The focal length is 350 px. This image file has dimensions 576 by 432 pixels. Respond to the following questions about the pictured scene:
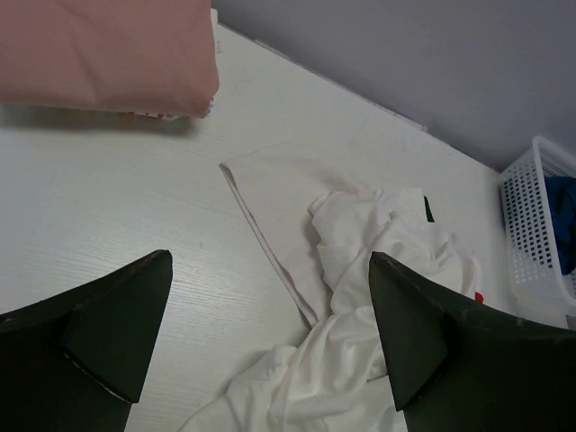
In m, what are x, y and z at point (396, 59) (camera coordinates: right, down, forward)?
(0.196, -0.272, 0.598)

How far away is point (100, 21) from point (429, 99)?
0.558 metres

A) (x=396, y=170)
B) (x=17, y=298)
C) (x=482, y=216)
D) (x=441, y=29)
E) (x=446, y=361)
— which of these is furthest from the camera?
(x=482, y=216)

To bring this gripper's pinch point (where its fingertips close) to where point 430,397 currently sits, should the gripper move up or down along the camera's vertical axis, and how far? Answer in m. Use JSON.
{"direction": "down", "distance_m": 0.027}

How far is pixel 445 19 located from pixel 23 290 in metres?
0.641

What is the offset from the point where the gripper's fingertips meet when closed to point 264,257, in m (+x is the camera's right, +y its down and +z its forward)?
(-0.016, 0.032, 0.303)

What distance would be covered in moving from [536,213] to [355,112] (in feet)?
1.262

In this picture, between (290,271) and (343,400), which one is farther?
(290,271)

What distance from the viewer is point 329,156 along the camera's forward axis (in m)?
0.564

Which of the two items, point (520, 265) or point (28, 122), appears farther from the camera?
point (520, 265)

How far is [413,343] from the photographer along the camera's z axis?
9.7 cm

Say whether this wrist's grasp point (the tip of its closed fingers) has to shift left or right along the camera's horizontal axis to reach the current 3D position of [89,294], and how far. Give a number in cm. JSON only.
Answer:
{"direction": "left", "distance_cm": 4.6}

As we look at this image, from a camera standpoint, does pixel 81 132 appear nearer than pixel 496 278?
Yes

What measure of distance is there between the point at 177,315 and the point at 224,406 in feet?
0.352

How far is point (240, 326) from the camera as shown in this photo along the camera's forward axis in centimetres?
41.0

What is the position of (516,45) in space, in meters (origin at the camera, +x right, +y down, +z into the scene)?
(0.366, -0.271, 0.544)

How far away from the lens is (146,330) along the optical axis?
0.403ft

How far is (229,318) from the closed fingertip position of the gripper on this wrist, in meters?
0.280

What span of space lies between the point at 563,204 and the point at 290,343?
0.680 m

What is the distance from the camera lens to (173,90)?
0.394 m

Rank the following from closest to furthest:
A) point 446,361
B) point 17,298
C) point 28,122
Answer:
point 446,361, point 17,298, point 28,122

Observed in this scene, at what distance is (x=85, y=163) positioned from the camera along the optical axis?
15.40 inches

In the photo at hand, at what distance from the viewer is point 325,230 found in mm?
465

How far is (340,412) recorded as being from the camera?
354 mm

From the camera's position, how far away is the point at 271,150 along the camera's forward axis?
0.513 meters

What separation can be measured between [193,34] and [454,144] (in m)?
0.601

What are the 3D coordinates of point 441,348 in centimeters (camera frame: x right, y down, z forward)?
(3.7, 3.0, 8.0)
